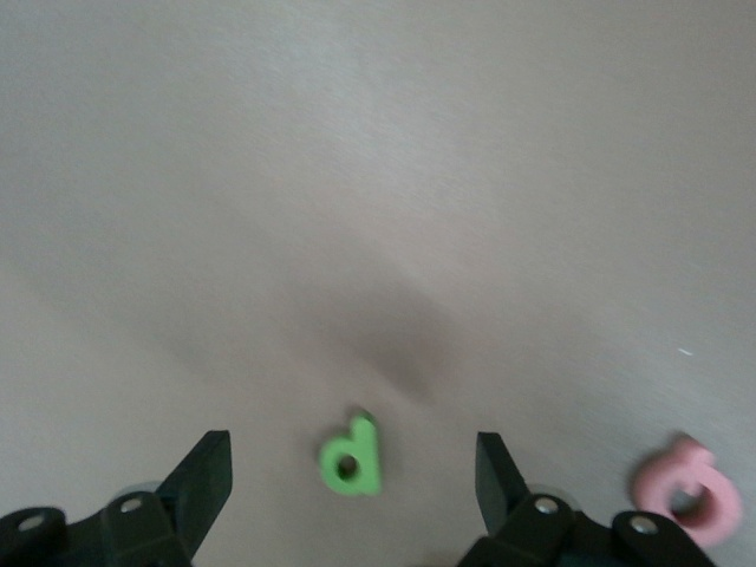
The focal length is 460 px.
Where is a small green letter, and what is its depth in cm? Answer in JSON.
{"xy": [350, 467], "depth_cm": 19.8}
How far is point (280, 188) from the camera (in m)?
0.193
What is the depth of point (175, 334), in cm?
20.4
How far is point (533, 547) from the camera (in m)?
0.089
